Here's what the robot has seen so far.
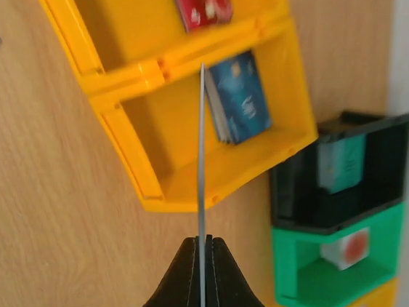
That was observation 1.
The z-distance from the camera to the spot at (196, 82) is 30 centimeters.
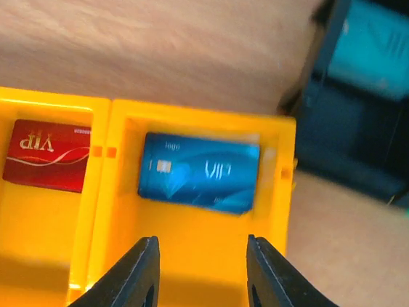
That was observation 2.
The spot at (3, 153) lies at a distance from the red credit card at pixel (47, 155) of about 4 centimeters.
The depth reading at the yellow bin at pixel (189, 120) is 18 centimeters.
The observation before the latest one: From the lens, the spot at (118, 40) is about 26 centimeters away.
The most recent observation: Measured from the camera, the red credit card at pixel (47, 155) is 24 centimeters away.
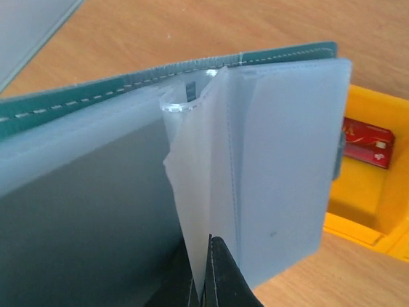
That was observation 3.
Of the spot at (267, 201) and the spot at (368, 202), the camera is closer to the spot at (267, 201).
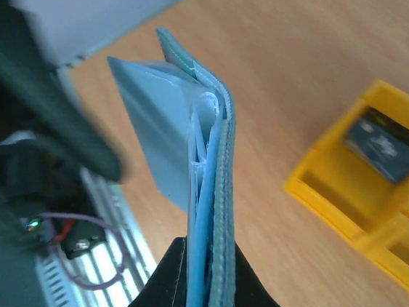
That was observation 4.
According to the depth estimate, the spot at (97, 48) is 58 centimeters from the camera.
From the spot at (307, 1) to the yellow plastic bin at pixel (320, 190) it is 34 centimeters.
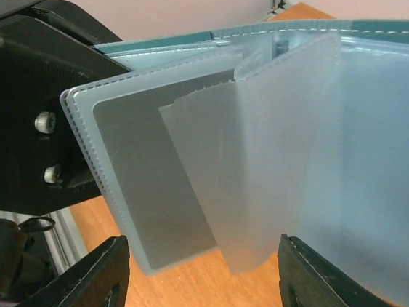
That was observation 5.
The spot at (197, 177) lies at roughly 9 centimeters from the camera.
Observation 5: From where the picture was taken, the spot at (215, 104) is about 8 centimeters away.
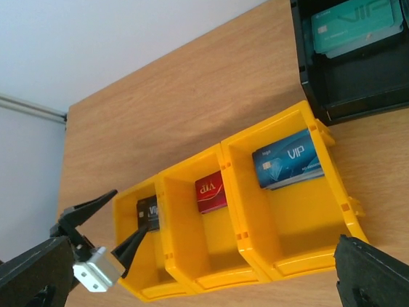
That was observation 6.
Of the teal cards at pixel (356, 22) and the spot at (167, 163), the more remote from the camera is the spot at (167, 163).
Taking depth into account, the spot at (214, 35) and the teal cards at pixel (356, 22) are 26 centimeters apart.
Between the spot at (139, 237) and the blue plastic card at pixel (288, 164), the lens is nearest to the blue plastic card at pixel (288, 164).
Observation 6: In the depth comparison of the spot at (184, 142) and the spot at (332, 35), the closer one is the spot at (332, 35).
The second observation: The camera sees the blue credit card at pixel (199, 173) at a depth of 23 centimeters.
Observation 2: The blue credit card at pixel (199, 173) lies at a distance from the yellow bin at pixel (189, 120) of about 6 centimeters.
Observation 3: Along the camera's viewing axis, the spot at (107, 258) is 7 centimeters out.
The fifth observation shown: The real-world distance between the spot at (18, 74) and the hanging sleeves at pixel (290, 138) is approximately 8 centimeters.
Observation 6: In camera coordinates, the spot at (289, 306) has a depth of 36 centimeters.
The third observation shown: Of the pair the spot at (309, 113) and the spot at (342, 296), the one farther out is the spot at (342, 296).
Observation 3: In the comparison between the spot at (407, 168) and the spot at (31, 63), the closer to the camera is the spot at (407, 168).
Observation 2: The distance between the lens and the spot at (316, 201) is 26 centimeters.
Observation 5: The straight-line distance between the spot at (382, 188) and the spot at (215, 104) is 6 centimeters.
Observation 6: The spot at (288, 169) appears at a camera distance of 36 centimeters.
